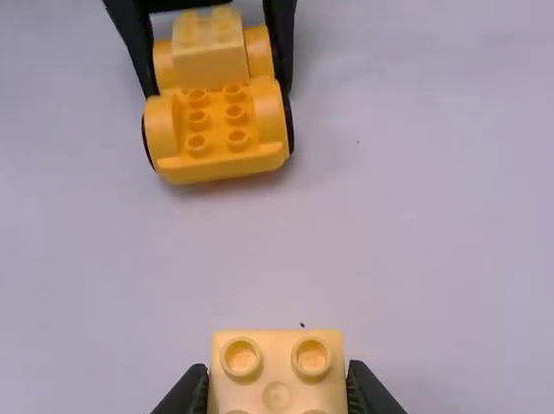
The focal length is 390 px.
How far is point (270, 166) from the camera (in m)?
0.16
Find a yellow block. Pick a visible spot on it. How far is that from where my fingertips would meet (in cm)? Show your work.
Where the fingertips would meet: pixel (279, 385), depth: about 9.5 cm
Yellow block: pixel (206, 134), depth: about 16.0 cm
Ahead = object depth - fingertip depth = 16.0 - 9.5 = 6.5 cm
Right of the fingertips: about -3.0 cm
Down from the fingertips: about -7.9 cm
Distance = sqrt(ahead^2 + right^2 + down^2) = sqrt(6.5^2 + (-3.0)^2 + (-7.9)^2) = 10.7 cm
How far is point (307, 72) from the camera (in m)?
0.22
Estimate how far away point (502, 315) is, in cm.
12.8
